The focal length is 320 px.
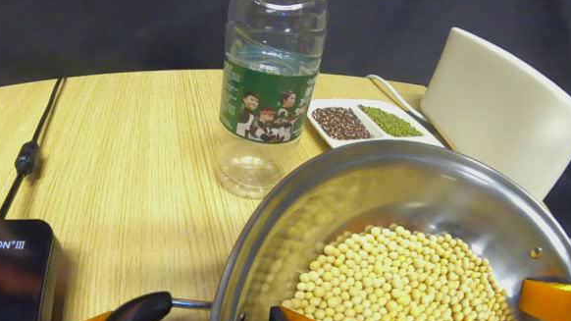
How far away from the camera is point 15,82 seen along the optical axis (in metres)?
0.347

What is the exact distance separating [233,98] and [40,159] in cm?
20.0

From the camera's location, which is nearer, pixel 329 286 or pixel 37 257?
pixel 37 257

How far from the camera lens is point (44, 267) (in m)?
0.110

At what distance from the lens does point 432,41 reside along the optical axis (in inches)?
18.96

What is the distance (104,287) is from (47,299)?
54 mm

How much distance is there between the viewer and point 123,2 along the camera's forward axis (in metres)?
0.338

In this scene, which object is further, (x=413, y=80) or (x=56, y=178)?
(x=413, y=80)

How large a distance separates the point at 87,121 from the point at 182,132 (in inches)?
4.33

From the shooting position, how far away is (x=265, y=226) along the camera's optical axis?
132 millimetres

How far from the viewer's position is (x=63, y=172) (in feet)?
0.733

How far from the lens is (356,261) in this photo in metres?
0.196

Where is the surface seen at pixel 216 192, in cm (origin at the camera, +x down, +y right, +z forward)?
(3.0, -5.5, 24.7)

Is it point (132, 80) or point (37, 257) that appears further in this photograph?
point (132, 80)

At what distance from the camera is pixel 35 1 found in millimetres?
280

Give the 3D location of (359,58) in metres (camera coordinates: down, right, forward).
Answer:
(-0.185, 0.130, 0.483)

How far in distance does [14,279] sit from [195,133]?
0.763 feet

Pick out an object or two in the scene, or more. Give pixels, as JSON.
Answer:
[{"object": "clear bottle", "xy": [273, 60]}, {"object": "cable", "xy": [26, 153]}]
